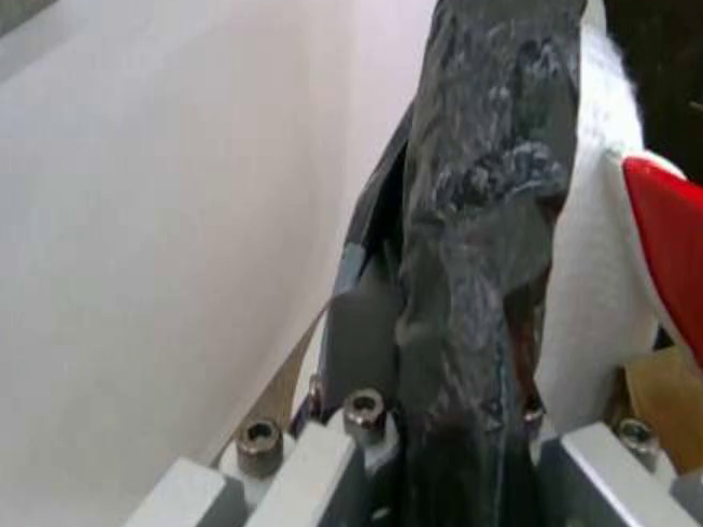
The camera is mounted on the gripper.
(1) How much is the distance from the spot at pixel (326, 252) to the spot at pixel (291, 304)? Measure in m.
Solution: 0.05
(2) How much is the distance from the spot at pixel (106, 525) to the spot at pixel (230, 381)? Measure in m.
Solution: 0.13
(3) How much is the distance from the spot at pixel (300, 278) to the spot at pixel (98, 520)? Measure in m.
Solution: 0.22
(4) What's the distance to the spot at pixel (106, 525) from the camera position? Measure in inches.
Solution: 15
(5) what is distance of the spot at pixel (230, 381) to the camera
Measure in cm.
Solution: 46
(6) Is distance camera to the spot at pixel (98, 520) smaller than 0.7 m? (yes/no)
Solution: yes
